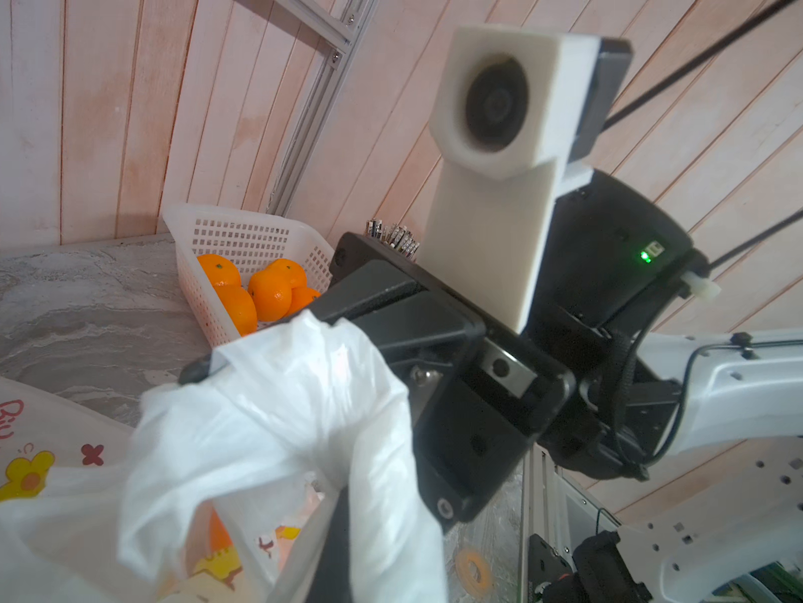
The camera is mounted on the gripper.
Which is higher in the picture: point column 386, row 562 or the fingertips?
the fingertips
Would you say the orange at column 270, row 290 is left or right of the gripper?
left
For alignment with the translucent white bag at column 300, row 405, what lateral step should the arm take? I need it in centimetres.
left: 1.5
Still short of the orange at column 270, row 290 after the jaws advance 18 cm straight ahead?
yes
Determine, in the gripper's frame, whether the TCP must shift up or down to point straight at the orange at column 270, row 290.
down
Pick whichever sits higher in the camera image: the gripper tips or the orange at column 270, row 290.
the orange at column 270, row 290
